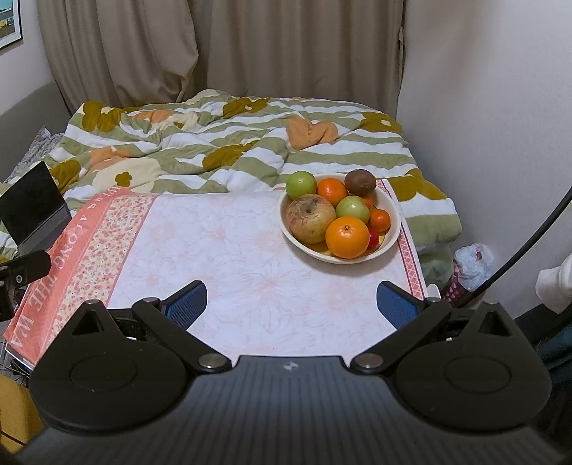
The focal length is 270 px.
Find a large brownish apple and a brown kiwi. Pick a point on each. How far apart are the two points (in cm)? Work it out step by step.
Large brownish apple: at (311, 218), depth: about 37.1 cm
Brown kiwi: at (360, 182), depth: about 42.3 cm
Gap across the image: about 10.4 cm
Depth gap = 42.3 - 37.1 = 5.2 cm
Straight-line distance = sqrt(gap across the image^2 + depth gap^2) = sqrt(10.4^2 + 5.2^2) = 11.6 cm
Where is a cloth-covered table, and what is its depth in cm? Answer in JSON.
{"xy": [232, 257], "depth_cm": 39.9}
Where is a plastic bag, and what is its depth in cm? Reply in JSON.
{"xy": [472, 264], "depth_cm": 69.0}
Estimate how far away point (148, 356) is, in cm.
5.3
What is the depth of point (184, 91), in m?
1.289
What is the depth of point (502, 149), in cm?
58.7
